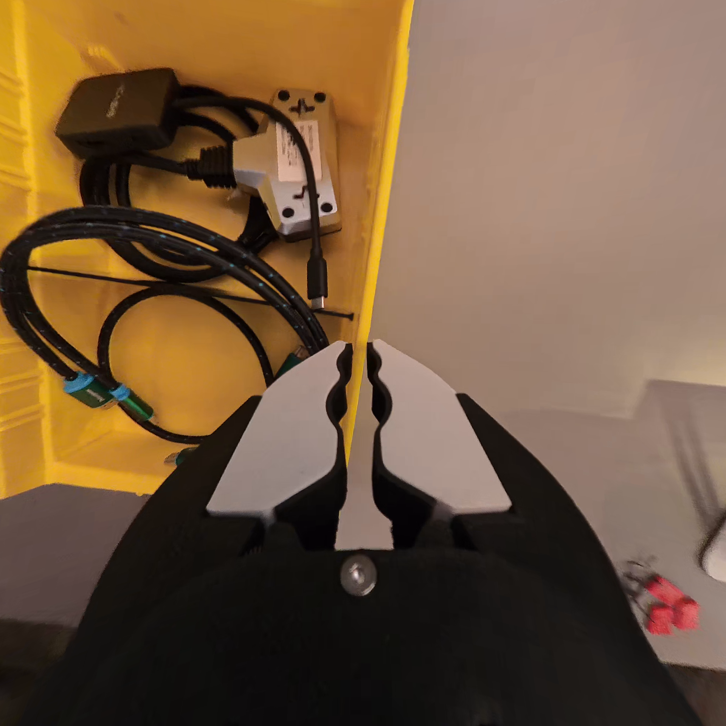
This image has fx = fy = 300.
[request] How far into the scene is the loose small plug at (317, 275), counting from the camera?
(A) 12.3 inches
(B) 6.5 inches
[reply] (B)
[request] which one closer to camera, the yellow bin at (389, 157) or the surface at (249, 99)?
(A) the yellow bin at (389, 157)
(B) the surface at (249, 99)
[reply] (A)
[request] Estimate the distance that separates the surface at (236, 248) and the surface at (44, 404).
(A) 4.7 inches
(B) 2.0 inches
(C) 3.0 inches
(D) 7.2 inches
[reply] (D)
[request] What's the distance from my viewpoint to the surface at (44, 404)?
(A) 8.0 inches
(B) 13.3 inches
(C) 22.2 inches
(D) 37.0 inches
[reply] (A)
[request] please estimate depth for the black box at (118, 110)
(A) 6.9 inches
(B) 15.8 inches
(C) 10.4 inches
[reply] (A)
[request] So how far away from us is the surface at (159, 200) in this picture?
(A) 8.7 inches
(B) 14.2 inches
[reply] (A)
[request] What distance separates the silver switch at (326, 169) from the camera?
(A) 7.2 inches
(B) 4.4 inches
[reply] (A)
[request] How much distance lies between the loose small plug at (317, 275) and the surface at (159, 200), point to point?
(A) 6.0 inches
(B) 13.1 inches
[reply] (A)
